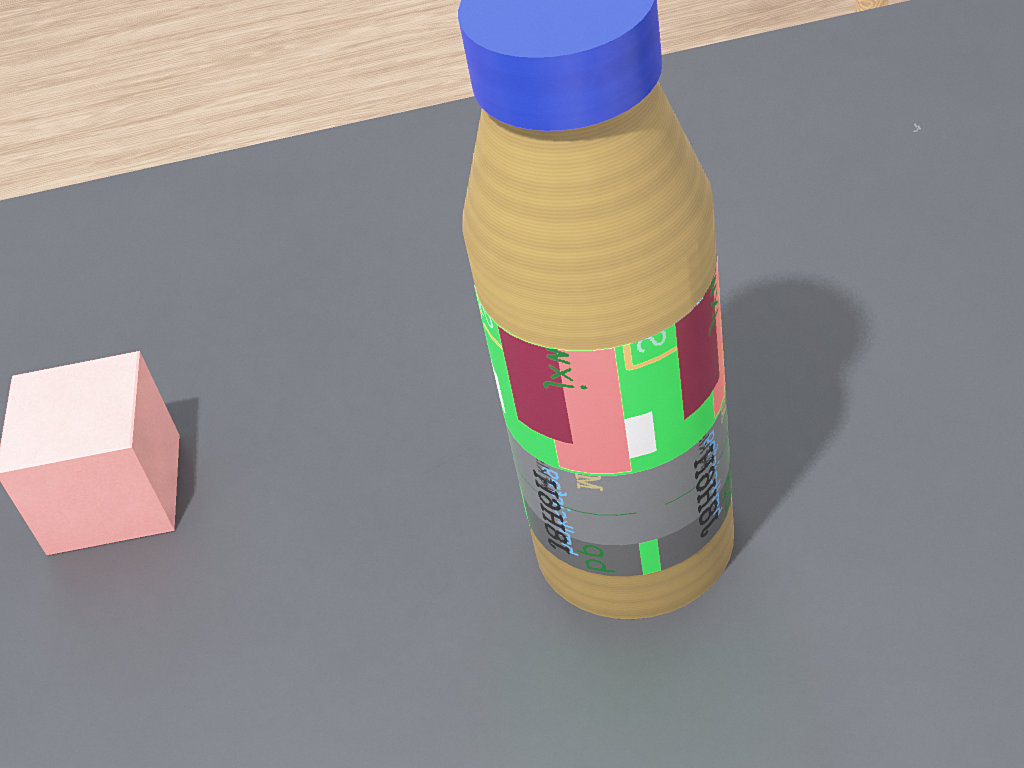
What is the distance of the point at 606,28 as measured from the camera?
0.693ft

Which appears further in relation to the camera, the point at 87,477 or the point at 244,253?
the point at 244,253

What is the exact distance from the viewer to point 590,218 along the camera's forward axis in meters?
0.227

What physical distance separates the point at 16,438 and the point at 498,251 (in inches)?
5.46

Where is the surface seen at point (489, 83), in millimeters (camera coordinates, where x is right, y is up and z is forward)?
(-3, 45, 217)

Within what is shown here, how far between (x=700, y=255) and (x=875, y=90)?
7.54 inches

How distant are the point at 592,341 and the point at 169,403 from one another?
158mm

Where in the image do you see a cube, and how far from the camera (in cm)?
(90, 453), 31.2 cm

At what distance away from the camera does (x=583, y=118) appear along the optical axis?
0.216m

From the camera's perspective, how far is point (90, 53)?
1824mm

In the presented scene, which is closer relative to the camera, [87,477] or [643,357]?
[643,357]

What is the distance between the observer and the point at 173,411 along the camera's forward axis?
36.1 cm

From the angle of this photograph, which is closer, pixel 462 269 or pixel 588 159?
pixel 588 159

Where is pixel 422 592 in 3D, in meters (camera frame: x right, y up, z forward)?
(-0.019, -0.045, 0.311)

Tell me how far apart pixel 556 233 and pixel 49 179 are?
1.530m

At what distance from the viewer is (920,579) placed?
0.295 m

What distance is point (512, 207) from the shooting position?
0.755 feet

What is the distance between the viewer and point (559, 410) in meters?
0.255
